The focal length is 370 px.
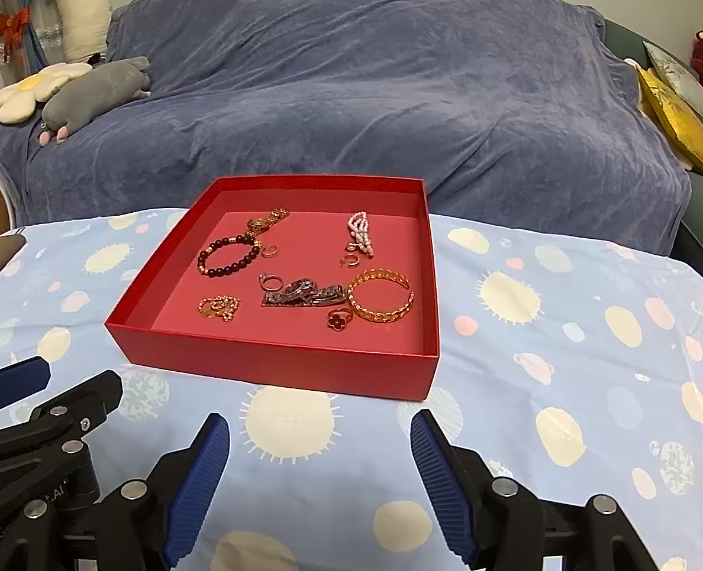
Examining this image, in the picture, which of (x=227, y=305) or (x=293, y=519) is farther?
(x=227, y=305)

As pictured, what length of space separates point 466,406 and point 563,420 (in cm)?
8.1

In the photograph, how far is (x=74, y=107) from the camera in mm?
822

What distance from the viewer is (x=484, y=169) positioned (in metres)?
0.772

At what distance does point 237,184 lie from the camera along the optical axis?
40.4 centimetres

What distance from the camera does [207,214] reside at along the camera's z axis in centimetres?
38.5

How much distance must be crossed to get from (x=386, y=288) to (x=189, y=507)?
0.879 ft

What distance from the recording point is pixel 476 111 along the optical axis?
0.811 meters

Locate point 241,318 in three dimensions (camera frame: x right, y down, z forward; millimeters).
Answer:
(-93, 28, 298)

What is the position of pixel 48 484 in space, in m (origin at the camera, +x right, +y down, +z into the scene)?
(-0.076, 0.049, 0.058)

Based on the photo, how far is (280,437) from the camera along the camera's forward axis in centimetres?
21.9

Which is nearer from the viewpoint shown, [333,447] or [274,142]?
[333,447]

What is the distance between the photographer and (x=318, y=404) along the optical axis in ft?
0.784

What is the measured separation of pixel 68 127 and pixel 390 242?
44.73 inches

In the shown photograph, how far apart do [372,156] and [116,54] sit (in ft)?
4.314

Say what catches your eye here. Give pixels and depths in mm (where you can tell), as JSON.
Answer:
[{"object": "red tray", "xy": [270, 362], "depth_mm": 227}, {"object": "gold bangle", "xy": [381, 297]}, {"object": "dark bead bracelet", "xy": [227, 257]}, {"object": "silver watch", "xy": [300, 294], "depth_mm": 298}, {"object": "gold chain", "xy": [218, 307]}]

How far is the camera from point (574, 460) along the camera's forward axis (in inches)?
7.93

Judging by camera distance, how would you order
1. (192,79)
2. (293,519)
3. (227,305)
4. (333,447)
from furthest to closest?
(192,79) > (227,305) > (333,447) > (293,519)
